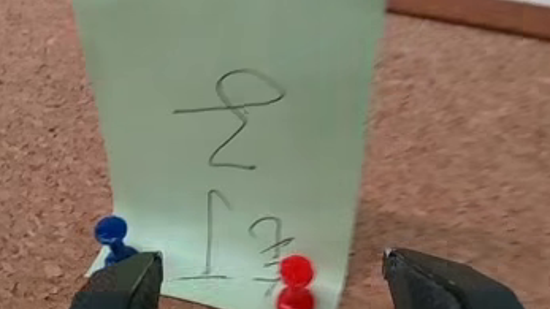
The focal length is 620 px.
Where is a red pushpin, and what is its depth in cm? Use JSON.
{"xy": [294, 303], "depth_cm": 11.7}
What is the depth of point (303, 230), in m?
0.120
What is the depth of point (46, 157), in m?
0.152
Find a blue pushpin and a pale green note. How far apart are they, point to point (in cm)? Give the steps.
Blue pushpin: pixel (111, 230), depth ≈ 11.9 cm
Pale green note: pixel (230, 48), depth ≈ 10.2 cm
Offset across the image ≈ 3.8 cm
Depth offset = 11.9 - 10.2 = 1.7 cm
Distance = sqrt(offset across the image^2 + depth offset^2) = sqrt(3.8^2 + 1.7^2) = 4.2 cm
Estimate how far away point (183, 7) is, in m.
0.100
